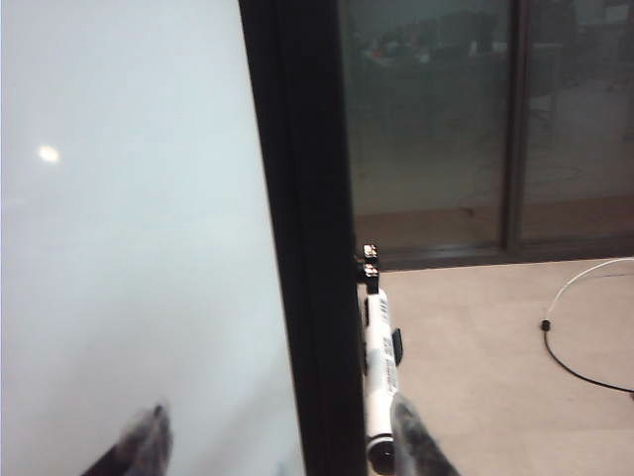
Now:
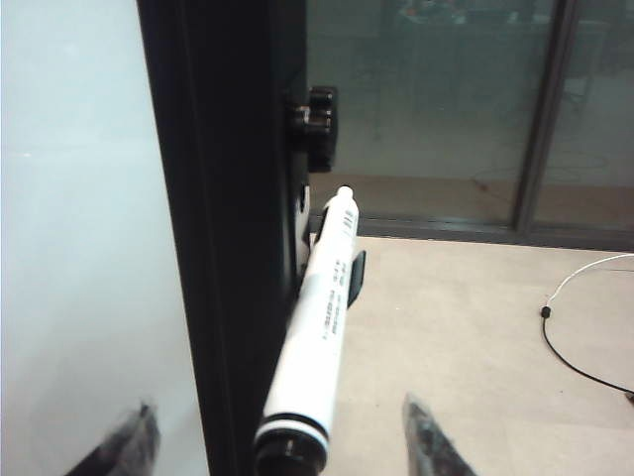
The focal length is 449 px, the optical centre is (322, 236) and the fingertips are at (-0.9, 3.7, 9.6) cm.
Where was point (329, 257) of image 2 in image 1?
[378, 336]
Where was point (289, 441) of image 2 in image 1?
[387, 447]
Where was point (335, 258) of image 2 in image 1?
[382, 336]
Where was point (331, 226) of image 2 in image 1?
[374, 314]
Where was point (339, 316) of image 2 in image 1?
[394, 375]
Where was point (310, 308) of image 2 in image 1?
[377, 373]
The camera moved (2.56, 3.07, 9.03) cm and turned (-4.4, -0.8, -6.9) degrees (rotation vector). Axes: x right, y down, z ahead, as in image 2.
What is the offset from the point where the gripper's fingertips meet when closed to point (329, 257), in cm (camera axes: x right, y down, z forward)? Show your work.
Match in image 1: (378, 336)
Lens distortion: small
Corrected for the turn = (378, 336) rotated by (4.4, 0.8, 6.9) degrees = (373, 307)
Parallax in y = 307 - 257 = 50 px
Pixels from centre = 307 - 236 = 71 px
Depth = (focal length * move down - pixels from centre * move ahead) / parallax = (449 * 3.07 - 71 * 9.03) / 50 = (1378.43 - 641.13) / 50 = 737.3 / 50 = 14.7 cm
Right of the camera = (x - centre x) * depth / focal length = (329 - 322) * 14.7 / 449 = 0.2 cm
Down from the camera = (y - centre y) * depth / focal length = (257 - 236) * 14.7 / 449 = 0.7 cm
Offset = (right, down, depth) - fingertips = (0.2, 0.7, 14.7) - (-0.9, 3.7, 9.6) = (1.1, -3.0, 5.1) cm
Between the fingers? no
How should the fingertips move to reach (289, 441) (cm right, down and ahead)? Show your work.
Match in image 1: (387, 447)
Lens distortion: small
Corrected for the turn = (387, 447) rotated by (4.4, 0.8, 6.9) degrees = (368, 413)
Parallax in x = 368 - 289 = 79 px
Pixels from centre = 368 - 322 = 46 px
Depth = (focal length * move right - pixels from centre * move ahead) / parallax = (449 * 2.56 - 46 * 9.03) / 79 = (1149.44 - 415.38) / 79 = 734.06 / 79 = 9.3 cm
Right of the camera = (x - centre x) * depth / focal length = (289 - 322) * 9.3 / 449 = -0.7 cm
Down from the camera = (y - centre y) * depth / focal length = (441 - 236) * 9.3 / 449 = 4.2 cm
Offset = (right, down, depth) - fingertips = (-0.7, 4.2, 9.3) - (-0.9, 3.7, 9.6) = (0.2, 0.5, -0.3) cm
Between the fingers? yes
